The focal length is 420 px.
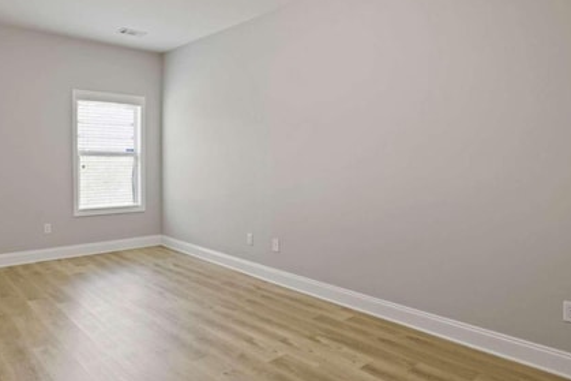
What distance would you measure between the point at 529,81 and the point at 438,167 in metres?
0.75

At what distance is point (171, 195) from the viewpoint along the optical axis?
5628 millimetres

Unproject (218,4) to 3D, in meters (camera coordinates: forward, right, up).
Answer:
(3.84, -0.63, 1.74)

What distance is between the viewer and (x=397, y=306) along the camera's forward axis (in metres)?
3.29

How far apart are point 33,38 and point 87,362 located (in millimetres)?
3815

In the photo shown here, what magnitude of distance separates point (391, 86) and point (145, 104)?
141 inches

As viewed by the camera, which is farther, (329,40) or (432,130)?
(329,40)

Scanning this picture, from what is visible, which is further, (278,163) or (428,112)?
(278,163)

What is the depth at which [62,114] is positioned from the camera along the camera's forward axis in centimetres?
481

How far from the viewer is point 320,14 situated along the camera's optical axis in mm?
3639

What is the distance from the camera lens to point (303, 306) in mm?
3575

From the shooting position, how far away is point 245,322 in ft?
10.4

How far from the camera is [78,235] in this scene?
5068 mm

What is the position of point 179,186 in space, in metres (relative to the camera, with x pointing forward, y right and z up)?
(5.47, -1.40, 0.06)

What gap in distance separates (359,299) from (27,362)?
235 cm

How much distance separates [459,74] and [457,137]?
42cm

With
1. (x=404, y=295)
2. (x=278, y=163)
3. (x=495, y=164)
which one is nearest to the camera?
(x=495, y=164)

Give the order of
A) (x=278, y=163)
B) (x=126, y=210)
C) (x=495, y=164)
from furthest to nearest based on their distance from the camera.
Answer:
(x=126, y=210), (x=278, y=163), (x=495, y=164)

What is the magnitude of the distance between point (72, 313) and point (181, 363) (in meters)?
1.25

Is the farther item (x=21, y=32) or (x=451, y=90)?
(x=21, y=32)

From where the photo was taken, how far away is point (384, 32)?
3.21 metres

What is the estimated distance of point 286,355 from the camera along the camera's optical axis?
2.68 metres

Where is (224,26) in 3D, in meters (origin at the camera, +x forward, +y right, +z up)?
(4.51, -0.68, 1.80)
